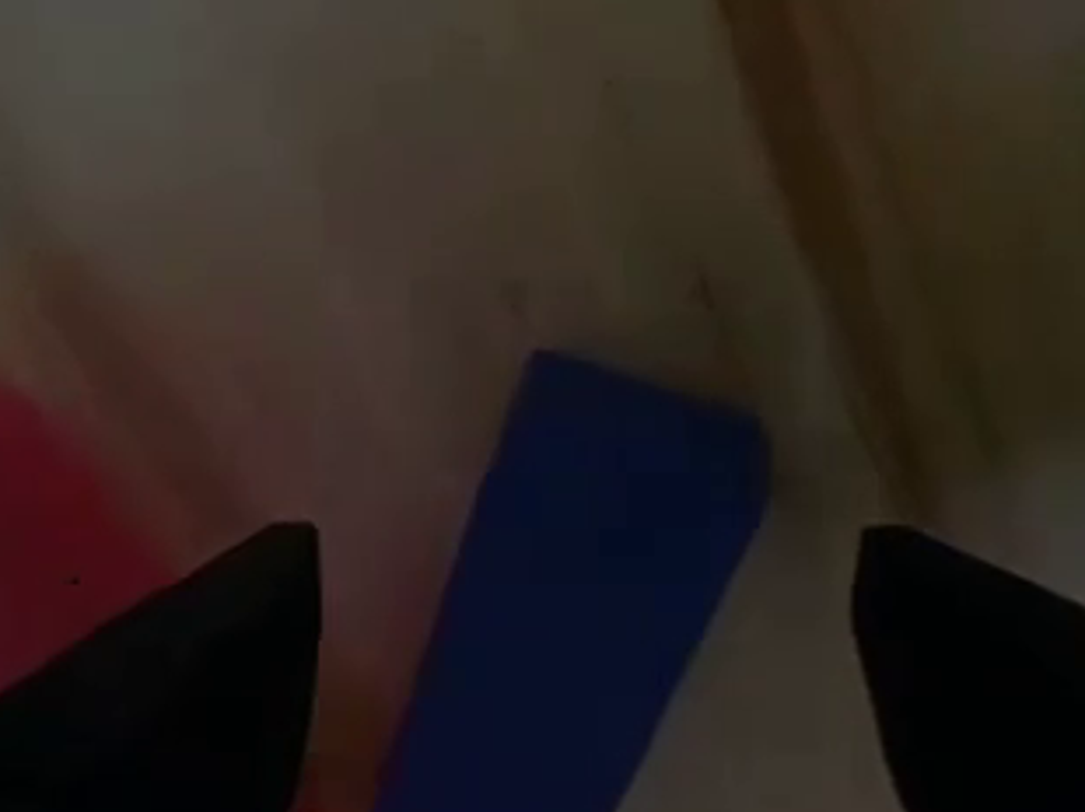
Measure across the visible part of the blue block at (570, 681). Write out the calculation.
Actual size ≈ 2.7 cm
Opposite edges: (433, 631), (663, 716)
Size in pixels = √((663 - 433)² + (716 - 631)²) = 245 px
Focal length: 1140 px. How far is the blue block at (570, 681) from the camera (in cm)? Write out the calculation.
Distance = focal length × actual size / size in pixels = 1140 × 2.7 / 245 = 12.6 cm
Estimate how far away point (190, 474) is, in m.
0.134
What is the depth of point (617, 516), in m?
0.117
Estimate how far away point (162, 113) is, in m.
0.116
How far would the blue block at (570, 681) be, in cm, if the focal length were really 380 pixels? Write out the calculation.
Distance = focal length × actual size / size in pixels = 380 × 2.7 / 245 = 4.2 cm
